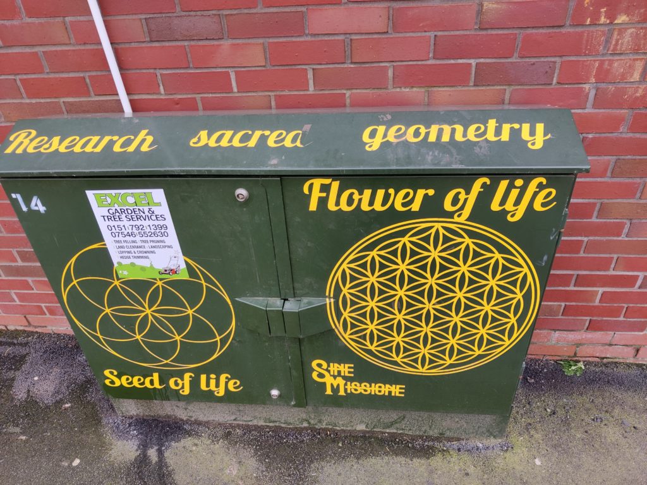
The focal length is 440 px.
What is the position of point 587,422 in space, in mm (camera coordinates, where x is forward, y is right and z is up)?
(2107, 1257, -855)

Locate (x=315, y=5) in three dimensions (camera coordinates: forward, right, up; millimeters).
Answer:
(1554, -28, 832)

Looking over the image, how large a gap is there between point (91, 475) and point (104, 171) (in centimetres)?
142

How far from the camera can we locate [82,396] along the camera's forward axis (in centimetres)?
235

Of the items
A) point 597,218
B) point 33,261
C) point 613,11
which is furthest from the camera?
point 33,261

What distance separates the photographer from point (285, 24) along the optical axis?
1.60 meters

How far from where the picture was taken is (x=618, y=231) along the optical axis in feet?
6.46

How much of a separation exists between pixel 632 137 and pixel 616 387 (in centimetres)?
130

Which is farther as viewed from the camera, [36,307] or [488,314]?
[36,307]

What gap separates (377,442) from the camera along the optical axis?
2.08m

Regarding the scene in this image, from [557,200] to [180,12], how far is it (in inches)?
57.3

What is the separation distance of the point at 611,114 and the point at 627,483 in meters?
1.53

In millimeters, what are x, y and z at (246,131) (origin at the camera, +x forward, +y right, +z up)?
(1554, -269, 391)

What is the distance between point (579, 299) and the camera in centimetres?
219

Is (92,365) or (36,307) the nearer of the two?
(92,365)

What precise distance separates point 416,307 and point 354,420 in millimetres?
764

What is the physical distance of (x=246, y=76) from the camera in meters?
1.71

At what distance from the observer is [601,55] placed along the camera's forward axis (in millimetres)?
1579

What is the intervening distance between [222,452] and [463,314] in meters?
1.29

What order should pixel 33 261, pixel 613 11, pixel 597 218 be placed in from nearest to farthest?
pixel 613 11 → pixel 597 218 → pixel 33 261

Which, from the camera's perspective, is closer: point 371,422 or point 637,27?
point 637,27

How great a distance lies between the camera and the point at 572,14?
4.96 feet

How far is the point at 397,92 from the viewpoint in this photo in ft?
5.58
